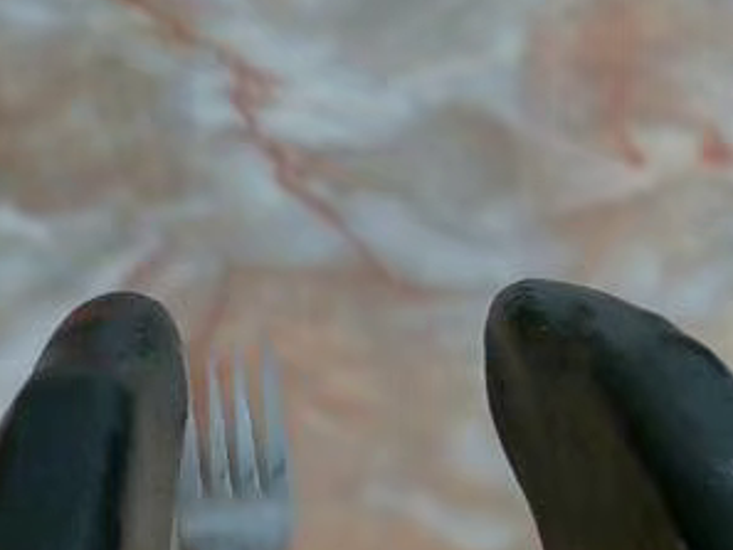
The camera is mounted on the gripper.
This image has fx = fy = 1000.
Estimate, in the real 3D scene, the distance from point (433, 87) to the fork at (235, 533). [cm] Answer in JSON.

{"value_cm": 19.2}

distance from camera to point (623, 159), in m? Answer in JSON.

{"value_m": 0.297}

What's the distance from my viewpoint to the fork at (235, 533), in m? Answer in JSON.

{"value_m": 0.193}

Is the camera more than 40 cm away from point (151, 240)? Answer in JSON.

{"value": false}

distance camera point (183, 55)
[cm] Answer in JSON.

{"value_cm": 37.6}

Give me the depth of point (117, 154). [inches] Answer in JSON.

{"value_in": 12.5}

